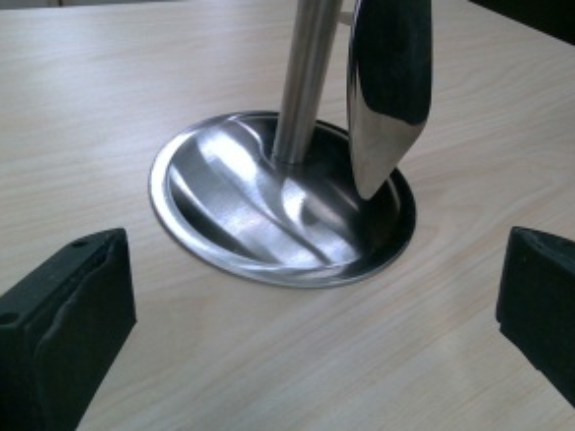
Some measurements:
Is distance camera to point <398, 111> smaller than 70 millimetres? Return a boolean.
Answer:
False
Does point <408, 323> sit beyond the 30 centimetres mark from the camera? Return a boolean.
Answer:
False
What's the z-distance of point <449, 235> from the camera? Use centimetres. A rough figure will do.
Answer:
The depth is 24 centimetres.
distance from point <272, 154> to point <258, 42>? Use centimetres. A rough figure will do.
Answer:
Around 20 centimetres.
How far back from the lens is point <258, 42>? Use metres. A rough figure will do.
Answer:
Roughly 0.39 metres.
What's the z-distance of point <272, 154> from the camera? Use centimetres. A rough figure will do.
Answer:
The depth is 23 centimetres.
